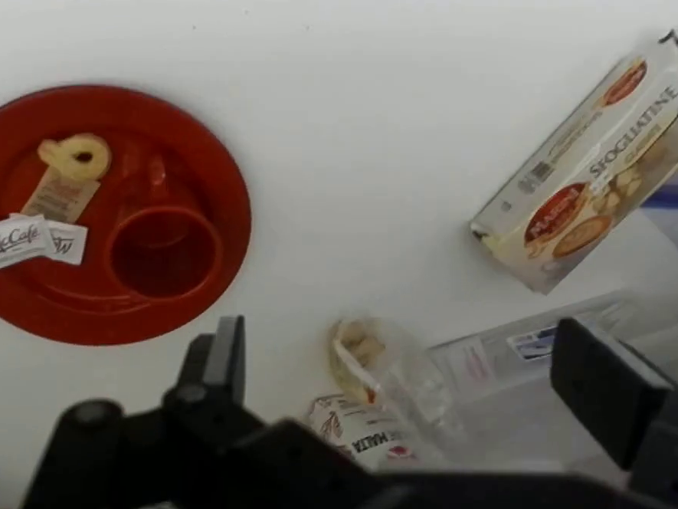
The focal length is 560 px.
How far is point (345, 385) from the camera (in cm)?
63.7
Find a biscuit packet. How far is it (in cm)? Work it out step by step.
Location: (611, 169)
Edge pixels: (576, 106), (654, 193)
Apparent size = √((654 - 576)² + (193 - 106)²) = 117 px
Real size ≈ 11.6 cm
Distance from the camera = focal length × real size / apparent size = 560 × 11.6 / 117 = 55.5 cm
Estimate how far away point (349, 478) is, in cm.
8.5
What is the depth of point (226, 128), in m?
0.480
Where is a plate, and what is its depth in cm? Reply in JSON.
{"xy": [106, 331], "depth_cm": 55.0}
